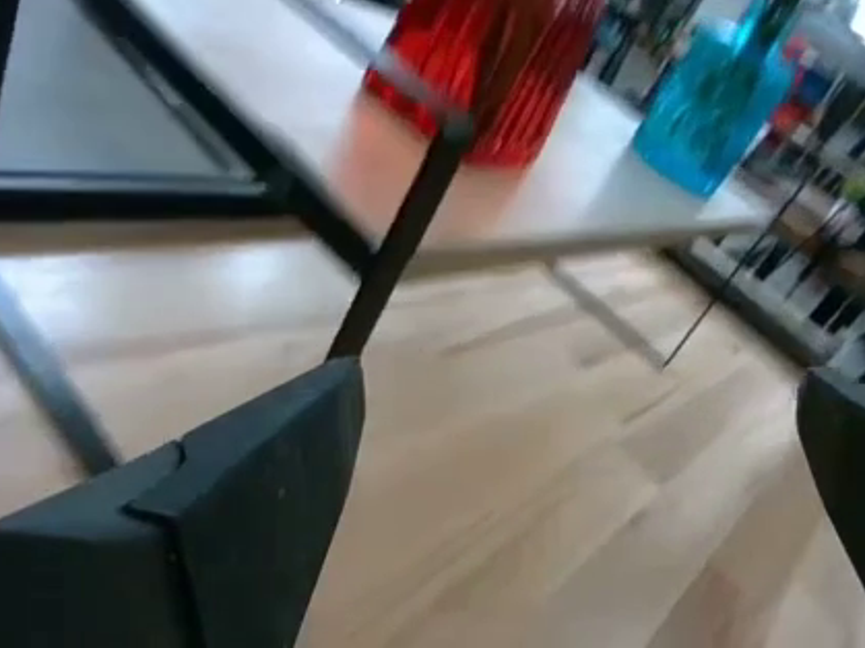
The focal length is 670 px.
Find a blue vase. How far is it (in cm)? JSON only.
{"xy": [725, 87], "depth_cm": 39.0}
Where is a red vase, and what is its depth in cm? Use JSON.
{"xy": [492, 36], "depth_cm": 21.4}
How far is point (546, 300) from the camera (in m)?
0.534
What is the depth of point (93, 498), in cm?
6.0
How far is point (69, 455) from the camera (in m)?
0.234
